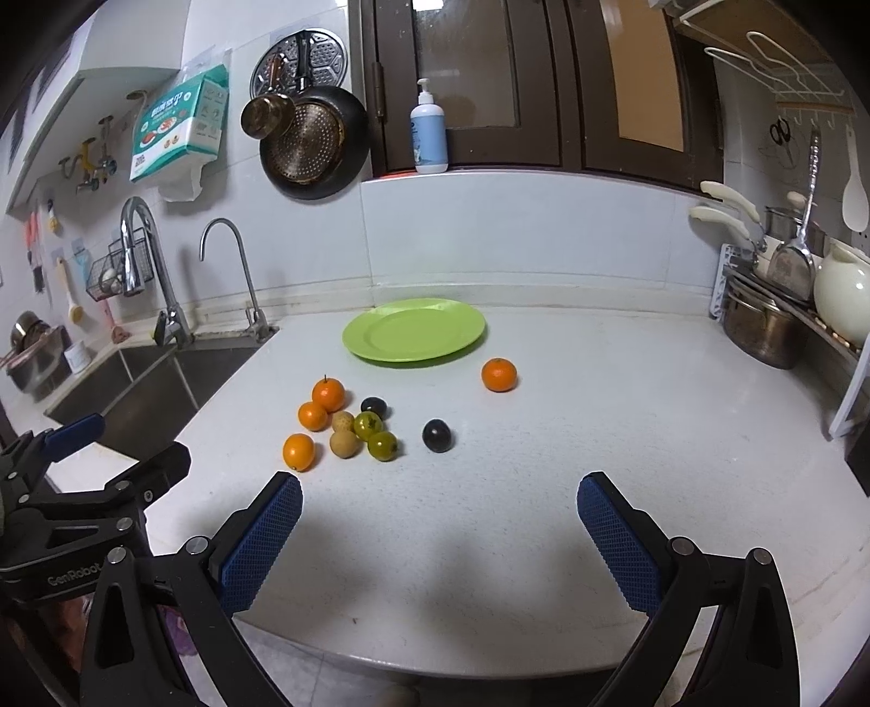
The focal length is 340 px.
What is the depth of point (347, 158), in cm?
46.2
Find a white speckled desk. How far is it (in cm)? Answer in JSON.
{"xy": [598, 435], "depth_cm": 30.8}
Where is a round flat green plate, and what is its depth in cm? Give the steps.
Location: (381, 343)
Endpoints: (342, 341), (485, 321)
Span in the image = sqrt((485 - 342)**2 + (341 - 321)**2) = 144 px
Physical span ~ 21.7 cm
Distance = focal length * physical span / span in the image = 340 * 21.7 / 144 = 51.2 cm
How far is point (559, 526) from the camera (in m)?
0.229
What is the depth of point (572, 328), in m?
0.512
